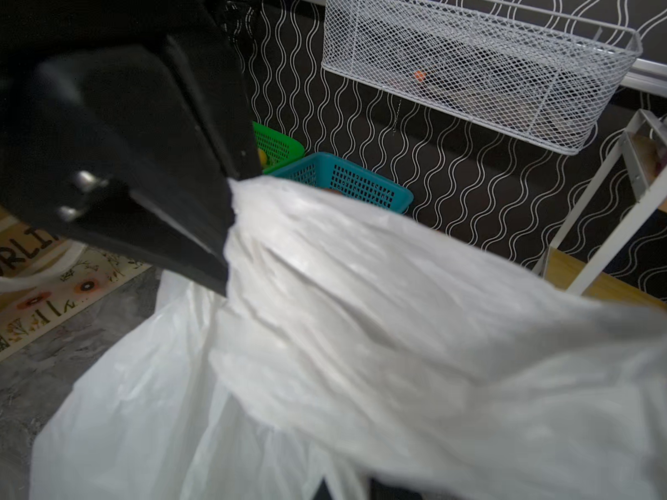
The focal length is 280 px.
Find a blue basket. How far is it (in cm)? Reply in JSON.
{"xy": [321, 169], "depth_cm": 68.3}
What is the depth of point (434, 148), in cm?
56.3
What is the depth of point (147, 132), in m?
0.06
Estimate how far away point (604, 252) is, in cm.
23.6
